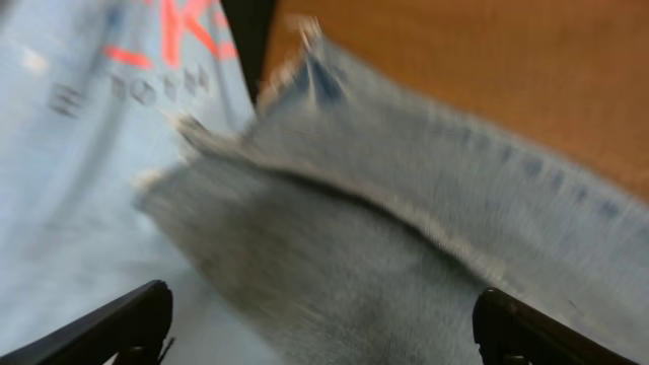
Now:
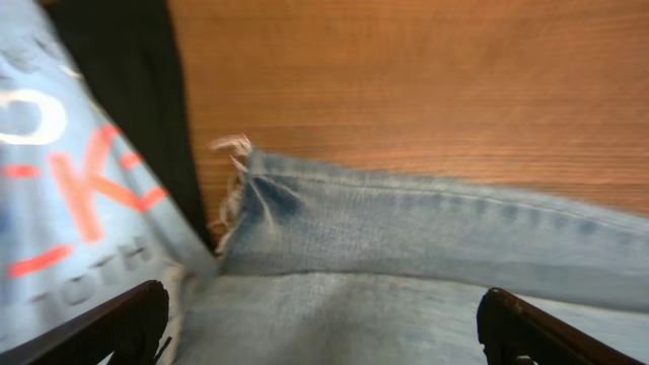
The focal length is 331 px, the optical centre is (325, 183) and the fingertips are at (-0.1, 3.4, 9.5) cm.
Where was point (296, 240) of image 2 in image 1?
[327, 122]
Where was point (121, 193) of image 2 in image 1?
[203, 36]
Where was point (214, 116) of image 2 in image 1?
[301, 8]
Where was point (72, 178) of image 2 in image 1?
[172, 13]
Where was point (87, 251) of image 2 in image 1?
[162, 67]
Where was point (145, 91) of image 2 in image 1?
out of view
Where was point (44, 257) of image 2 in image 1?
[130, 55]
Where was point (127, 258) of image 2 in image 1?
[190, 81]
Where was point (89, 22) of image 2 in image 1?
out of view
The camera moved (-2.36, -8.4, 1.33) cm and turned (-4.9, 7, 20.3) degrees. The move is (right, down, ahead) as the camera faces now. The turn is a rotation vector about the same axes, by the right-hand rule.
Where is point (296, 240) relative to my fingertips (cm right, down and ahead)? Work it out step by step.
Match in image 1: (327, 122)
Lens distortion: small
With the camera's turn undone = (327, 122) rotated by (4.9, -7, -20.3) degrees = (260, 102)
Disparity in y = 102 - 240 = -138 px
Pixels from centre = 102 - 183 = -81 px
Depth = (focal length * move down - pixels from centre * move ahead) / disparity = (331 * (-8.4) - (-81) * 1.33) / (-138) = (-2780.4 - (-107.73)) / (-138) = -2672.67 / (-138) = 19.4 cm
Right of the camera = (x - centre x) * depth / focal length = (296 - 325) * 19.4 / 331 = -1.7 cm
Down from the camera = (y - centre y) * depth / focal length = (240 - 183) * 19.4 / 331 = 3.3 cm
Offset = (right, down, depth) - fingertips = (-1.7, 3.3, 19.4) - (-0.1, 3.4, 9.5) = (-1.6, -0.1, 9.9) cm
Between the fingers? no
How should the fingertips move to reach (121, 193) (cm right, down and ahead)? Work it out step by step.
Match in image 1: (203, 36)
Lens distortion: small
With the camera's turn undone = (203, 36) rotated by (4.9, -7, -20.3) degrees = (95, 56)
Disparity in y = 56 - 193 = -137 px
Pixels from centre = 56 - 183 = -127 px
Depth = (focal length * move down - pixels from centre * move ahead) / disparity = (331 * (-8.4) - (-127) * 1.33) / (-137) = (-2780.4 - (-168.91)) / (-137) = -2611.49 / (-137) = 19.1 cm
Right of the camera = (x - centre x) * depth / focal length = (121 - 325) * 19.1 / 331 = -11.8 cm
Down from the camera = (y - centre y) * depth / focal length = (193 - 183) * 19.1 / 331 = 0.6 cm
Offset = (right, down, depth) - fingertips = (-11.8, 0.6, 19.1) - (-0.1, 3.4, 9.5) = (-11.7, -2.8, 9.6) cm
Between the fingers? no
